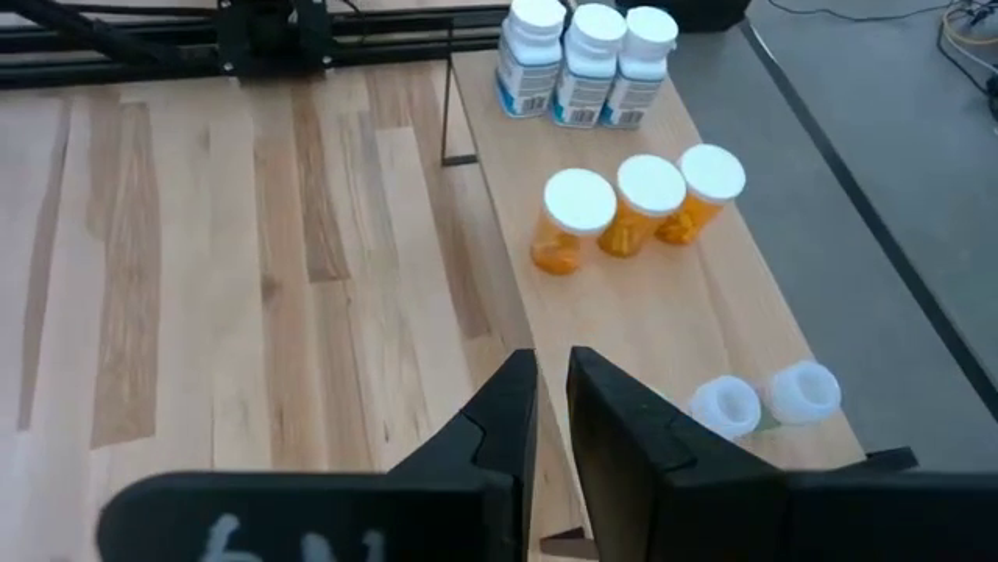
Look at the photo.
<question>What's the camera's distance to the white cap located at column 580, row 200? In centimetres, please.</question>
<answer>It's 31.1 cm away.</answer>
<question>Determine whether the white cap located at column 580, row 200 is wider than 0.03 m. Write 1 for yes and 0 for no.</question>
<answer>1</answer>
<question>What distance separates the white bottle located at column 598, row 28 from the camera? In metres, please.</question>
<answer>Roughly 0.359 m from the viewpoint.</answer>
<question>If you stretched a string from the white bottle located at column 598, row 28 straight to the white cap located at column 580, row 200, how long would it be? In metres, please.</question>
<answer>Approximately 0.140 m.</answer>
